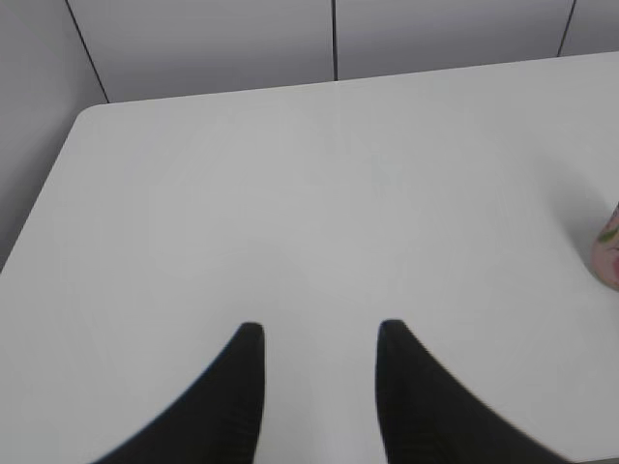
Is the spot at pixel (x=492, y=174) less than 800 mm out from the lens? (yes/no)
Yes.
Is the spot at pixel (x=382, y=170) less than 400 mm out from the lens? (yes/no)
No.
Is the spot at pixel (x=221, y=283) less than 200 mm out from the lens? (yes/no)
No.
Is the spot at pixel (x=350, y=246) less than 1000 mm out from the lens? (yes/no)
Yes.
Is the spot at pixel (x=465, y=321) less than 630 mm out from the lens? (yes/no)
Yes.
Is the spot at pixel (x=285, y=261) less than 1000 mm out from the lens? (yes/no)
Yes.
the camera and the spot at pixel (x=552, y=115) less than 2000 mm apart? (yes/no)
Yes.
